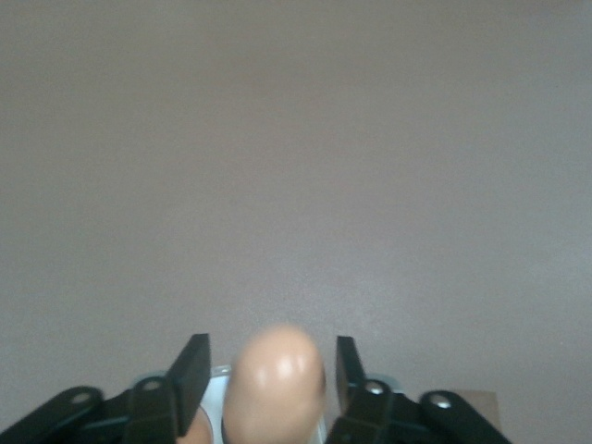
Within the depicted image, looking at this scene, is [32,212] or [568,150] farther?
[568,150]

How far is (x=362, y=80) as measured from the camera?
32.0 centimetres

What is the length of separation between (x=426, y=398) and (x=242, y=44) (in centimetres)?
31.7

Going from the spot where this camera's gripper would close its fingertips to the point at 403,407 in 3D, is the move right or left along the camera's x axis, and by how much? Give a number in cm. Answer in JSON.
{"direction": "right", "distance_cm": 4.3}

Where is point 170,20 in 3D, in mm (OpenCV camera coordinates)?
(-117, -186, 326)

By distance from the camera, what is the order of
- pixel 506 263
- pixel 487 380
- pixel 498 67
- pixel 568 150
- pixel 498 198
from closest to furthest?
pixel 487 380 → pixel 506 263 → pixel 498 198 → pixel 568 150 → pixel 498 67

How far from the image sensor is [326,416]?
204 millimetres

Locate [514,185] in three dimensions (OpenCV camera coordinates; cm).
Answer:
(17.5, -3.1, 28.8)

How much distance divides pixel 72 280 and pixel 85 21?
239 millimetres

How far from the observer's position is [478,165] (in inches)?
11.52

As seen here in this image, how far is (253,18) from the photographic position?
340mm

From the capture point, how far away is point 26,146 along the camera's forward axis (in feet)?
0.838

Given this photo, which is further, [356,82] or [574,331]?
[356,82]

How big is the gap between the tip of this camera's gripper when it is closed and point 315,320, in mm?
66

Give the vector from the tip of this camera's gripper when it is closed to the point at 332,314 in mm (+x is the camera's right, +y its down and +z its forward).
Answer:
(33, -2, 65)

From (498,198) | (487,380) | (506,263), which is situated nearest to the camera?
(487,380)

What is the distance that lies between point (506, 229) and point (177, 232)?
24.1cm

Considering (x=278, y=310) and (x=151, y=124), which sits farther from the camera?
(x=151, y=124)

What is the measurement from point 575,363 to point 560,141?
19.1 cm

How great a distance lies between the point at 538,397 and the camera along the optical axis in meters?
0.219

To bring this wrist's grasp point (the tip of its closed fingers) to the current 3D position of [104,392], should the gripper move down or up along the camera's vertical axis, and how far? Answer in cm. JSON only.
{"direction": "down", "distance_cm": 3.4}

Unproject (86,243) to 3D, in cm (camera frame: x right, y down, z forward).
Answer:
(-13.7, 1.3, 23.0)

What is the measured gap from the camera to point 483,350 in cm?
22.8

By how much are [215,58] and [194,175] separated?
0.397ft

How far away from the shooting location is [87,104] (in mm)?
276

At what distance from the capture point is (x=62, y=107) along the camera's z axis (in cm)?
27.3
